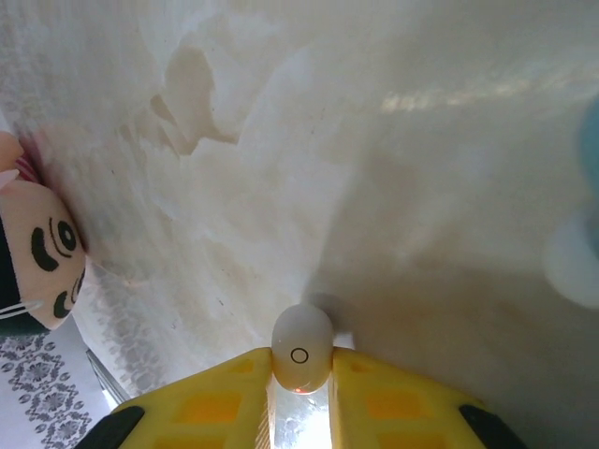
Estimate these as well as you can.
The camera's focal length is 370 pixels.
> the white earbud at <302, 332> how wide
1.5 centimeters
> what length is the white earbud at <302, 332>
2.1 centimeters
